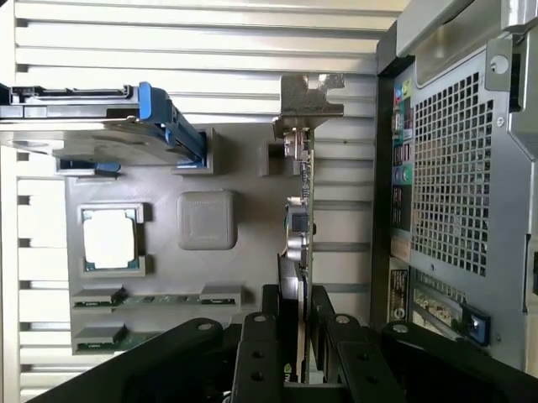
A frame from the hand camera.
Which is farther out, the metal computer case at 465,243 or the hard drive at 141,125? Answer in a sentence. Of the metal computer case at 465,243 and the hard drive at 141,125, the more distant from the viewpoint is the metal computer case.
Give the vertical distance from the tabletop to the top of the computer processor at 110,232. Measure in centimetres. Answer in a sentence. The top of the computer processor at 110,232 is 2.6cm above the tabletop.
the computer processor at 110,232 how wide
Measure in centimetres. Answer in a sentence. Side to side, the width of the computer processor at 110,232 is about 4.6cm.
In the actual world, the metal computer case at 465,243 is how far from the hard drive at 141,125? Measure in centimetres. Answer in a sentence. Measured point to point, the metal computer case at 465,243 and the hard drive at 141,125 are 18.1cm apart.
